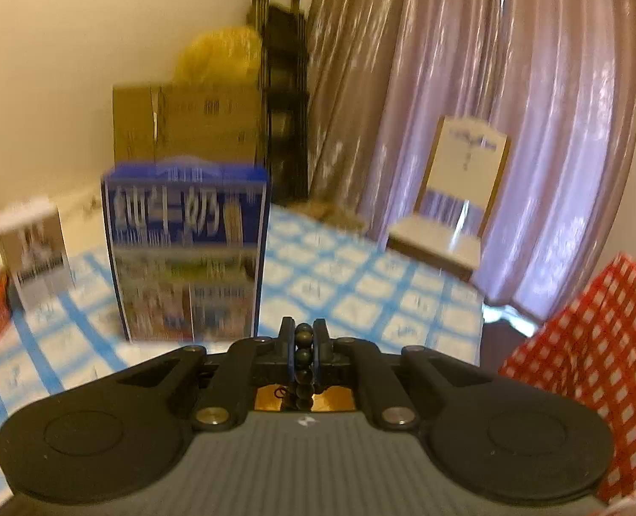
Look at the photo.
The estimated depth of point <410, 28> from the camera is 1.226 m.
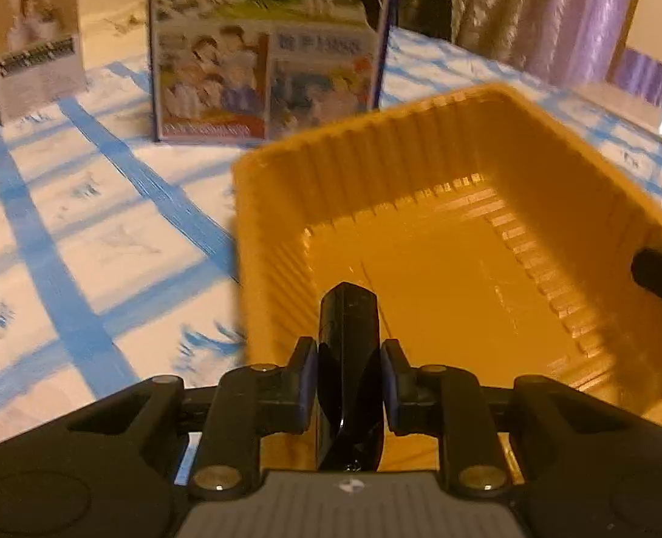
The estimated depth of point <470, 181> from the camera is 0.325 m.
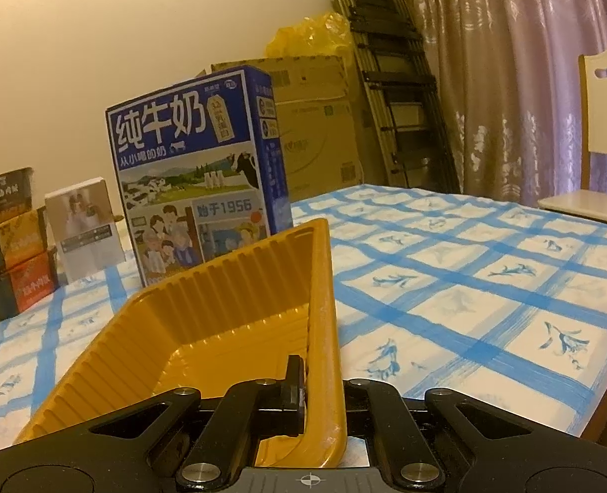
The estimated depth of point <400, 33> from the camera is 1.552 m.
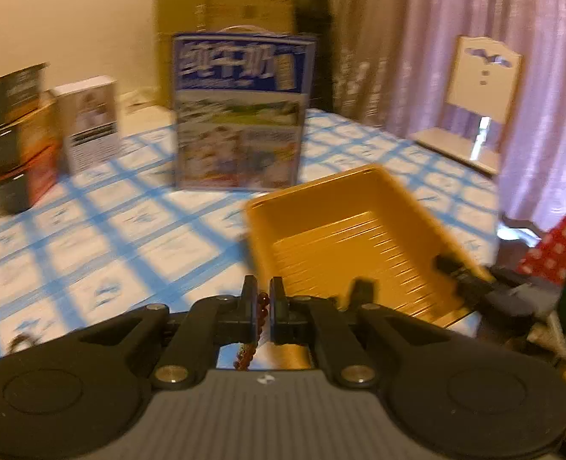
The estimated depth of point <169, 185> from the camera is 0.554 m.
